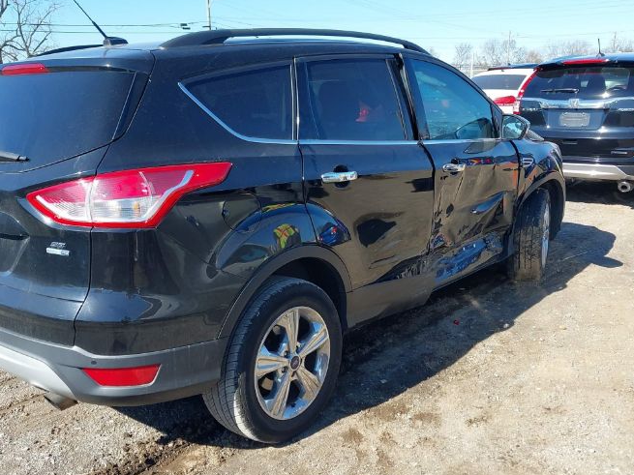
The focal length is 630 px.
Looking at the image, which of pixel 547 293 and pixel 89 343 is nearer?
pixel 89 343

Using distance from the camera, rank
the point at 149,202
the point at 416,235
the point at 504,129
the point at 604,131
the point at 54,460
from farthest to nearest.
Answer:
1. the point at 604,131
2. the point at 504,129
3. the point at 416,235
4. the point at 54,460
5. the point at 149,202

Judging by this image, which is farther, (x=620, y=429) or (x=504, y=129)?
(x=504, y=129)

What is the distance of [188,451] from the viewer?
2935 millimetres

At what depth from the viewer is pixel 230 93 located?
2718 millimetres

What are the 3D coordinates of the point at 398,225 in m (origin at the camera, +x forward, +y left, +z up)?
(3.47, -0.45, 0.06)

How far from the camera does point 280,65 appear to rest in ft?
9.79

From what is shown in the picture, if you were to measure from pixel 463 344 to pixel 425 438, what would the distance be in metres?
1.15

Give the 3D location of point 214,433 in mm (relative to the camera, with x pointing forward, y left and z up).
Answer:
(3080, 508, -972)

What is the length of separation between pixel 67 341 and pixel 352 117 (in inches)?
72.0

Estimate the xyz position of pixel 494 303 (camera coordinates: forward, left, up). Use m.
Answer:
(4.81, -1.34, -0.50)

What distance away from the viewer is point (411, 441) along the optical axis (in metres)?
3.02

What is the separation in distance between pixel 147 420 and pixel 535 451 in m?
1.90

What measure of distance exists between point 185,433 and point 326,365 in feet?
2.55

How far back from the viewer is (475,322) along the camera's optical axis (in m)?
4.44

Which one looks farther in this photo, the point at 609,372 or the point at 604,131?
the point at 604,131

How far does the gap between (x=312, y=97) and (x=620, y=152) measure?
5767 mm

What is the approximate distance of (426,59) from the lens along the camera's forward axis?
4.04 m

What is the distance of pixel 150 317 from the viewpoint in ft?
7.60

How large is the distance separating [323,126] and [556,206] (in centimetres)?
326

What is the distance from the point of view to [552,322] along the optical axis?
14.6ft

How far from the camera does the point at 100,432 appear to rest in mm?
3073

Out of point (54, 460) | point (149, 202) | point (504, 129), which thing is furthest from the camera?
point (504, 129)
